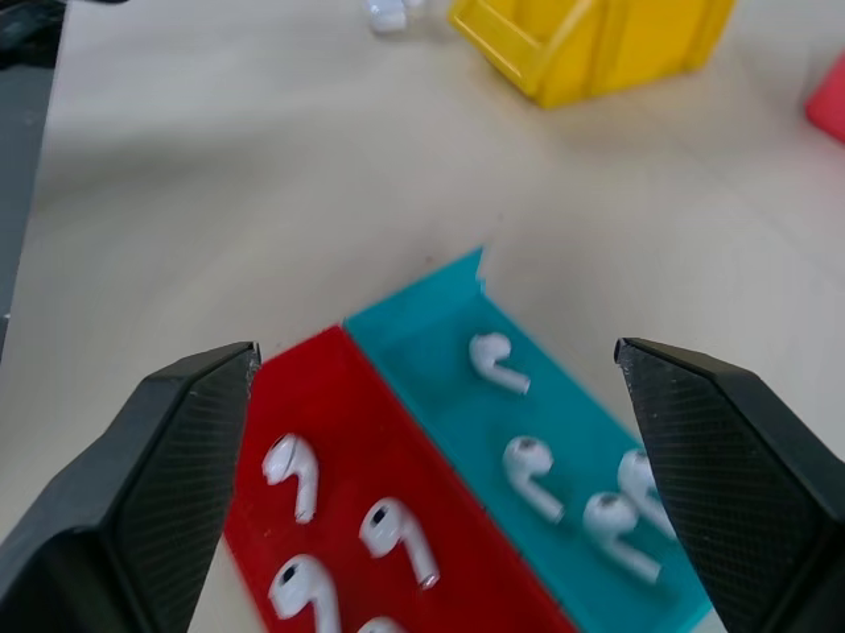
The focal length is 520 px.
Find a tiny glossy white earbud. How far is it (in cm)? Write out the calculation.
Position in the image: (288, 458)
Edge pixels: (273, 444), (316, 501)
Size in pixels = sqrt((316 - 273)**2 + (501 - 444)**2) = 71 px
True size ~ 2.7 cm
Depth = focal length * true size / size in pixels = 520 * 2.7 / 71 = 19.8 cm
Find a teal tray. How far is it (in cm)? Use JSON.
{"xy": [415, 335], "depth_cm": 23.9}
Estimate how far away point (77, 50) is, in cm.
43.9
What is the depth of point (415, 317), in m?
0.236
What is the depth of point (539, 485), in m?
0.197
